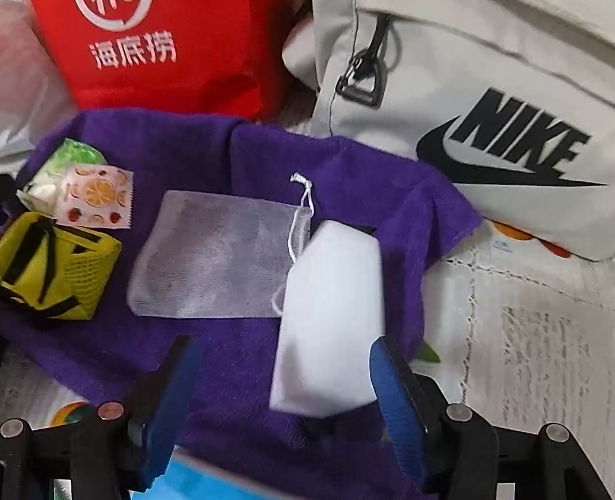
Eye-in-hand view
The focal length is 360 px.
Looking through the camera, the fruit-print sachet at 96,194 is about 24.0 cm away.
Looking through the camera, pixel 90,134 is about 27.7 cm away.
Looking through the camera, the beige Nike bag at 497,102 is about 18.2 cm away.
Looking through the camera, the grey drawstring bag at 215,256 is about 21.1 cm away.
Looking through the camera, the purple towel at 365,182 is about 23.1 cm away.
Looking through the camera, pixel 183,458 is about 11.4 cm away.
